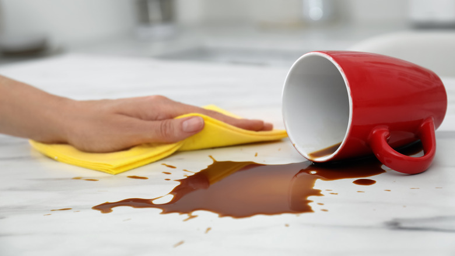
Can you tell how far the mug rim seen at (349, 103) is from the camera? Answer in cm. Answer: 54cm
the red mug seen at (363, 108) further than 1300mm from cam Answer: no
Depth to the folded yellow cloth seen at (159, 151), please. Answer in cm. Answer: 61cm
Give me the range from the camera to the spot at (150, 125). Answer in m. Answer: 0.62m
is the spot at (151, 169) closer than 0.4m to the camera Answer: no
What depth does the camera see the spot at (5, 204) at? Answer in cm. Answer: 55cm
